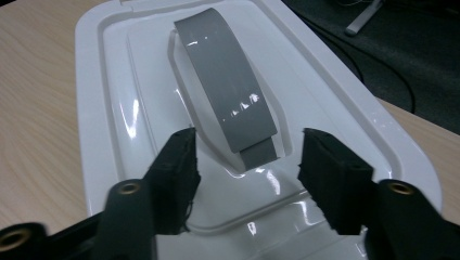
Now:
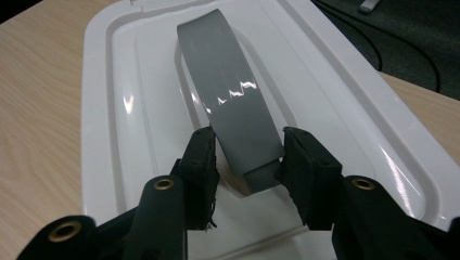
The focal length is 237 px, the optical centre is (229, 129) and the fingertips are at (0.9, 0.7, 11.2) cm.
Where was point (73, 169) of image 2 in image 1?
[55, 166]
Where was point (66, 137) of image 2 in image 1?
[47, 129]
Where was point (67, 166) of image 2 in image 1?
[49, 162]
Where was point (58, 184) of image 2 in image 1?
[36, 178]
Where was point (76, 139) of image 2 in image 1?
[59, 133]
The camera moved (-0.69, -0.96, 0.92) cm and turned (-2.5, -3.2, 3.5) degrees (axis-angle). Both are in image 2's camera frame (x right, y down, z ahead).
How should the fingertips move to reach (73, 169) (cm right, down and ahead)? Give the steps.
In image 1: (55, 166)
Lens distortion: small
With the camera's turn undone = (55, 166) rotated by (2.5, 3.2, -3.5) degrees = (78, 164)
Parallax in x = 78 − 73 = 5 px, too small to triangulate
Depth ≈ 26.1 cm
Right of the camera ≈ -17.4 cm
Down from the camera ≈ 4.4 cm
From the fingertips = (right, down, depth) − fingertips = (-17.4, 4.4, 26.1) − (0.9, 0.7, 11.2) = (-18.3, 3.7, 14.9) cm
If I closed now, would that point be between the fingertips? no
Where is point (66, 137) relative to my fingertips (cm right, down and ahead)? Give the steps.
In image 1: (47, 129)
Lens distortion: small
With the camera's turn undone = (47, 129) rotated by (2.5, 3.2, -3.5) degrees = (67, 129)
Parallax in y = 129 − 137 = -8 px, too small to triangulate
Depth ≈ 28.3 cm
Right of the camera ≈ -19.7 cm
Down from the camera ≈ 0.9 cm
From the fingertips = (right, down, depth) − fingertips = (-19.7, 0.9, 28.3) − (0.9, 0.7, 11.2) = (-20.6, 0.2, 17.1) cm
If I closed now, would that point be between the fingertips? no
